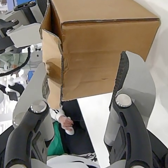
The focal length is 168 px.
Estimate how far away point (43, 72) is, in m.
0.115
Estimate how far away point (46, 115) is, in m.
0.087
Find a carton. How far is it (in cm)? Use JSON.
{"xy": [98, 47], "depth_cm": 13.0}
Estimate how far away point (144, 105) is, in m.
0.087
